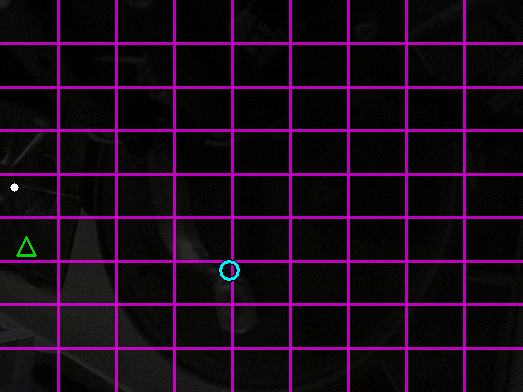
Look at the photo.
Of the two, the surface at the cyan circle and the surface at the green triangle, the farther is the surface at the green triangle.
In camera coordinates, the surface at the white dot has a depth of 450 millimeters.
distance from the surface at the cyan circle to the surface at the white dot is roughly 398 millimeters
